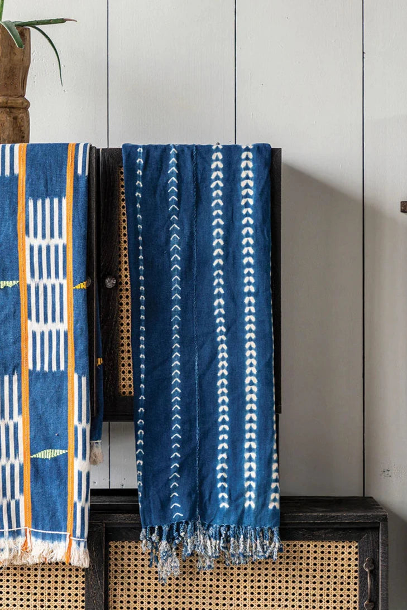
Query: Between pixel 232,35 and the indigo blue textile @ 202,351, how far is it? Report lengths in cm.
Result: That's roughly 69.1 cm.
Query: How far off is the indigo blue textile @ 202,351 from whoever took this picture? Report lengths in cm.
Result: The depth is 169.3 cm.
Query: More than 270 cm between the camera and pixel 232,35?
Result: Nope.
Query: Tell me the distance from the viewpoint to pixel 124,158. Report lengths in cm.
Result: 168.7 cm from the camera.
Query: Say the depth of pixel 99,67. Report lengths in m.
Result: Looks like 1.915 m.
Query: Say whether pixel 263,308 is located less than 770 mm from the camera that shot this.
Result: Nope.
